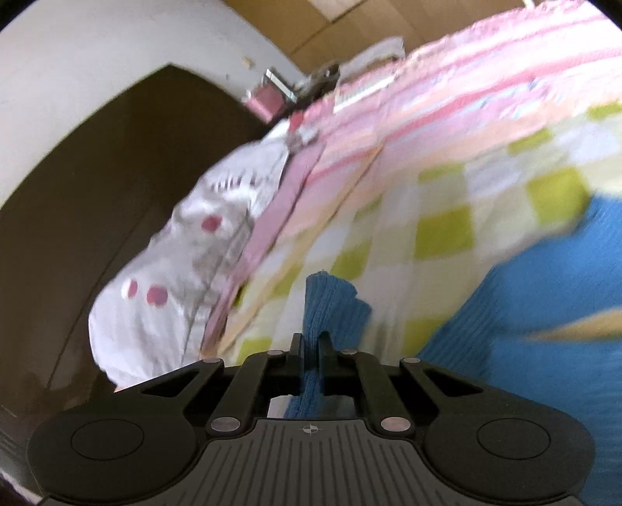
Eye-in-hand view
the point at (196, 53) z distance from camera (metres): 1.114
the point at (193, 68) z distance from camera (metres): 1.092
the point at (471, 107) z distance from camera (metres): 0.329
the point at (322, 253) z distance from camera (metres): 0.366
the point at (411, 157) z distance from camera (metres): 0.365
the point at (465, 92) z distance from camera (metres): 0.362
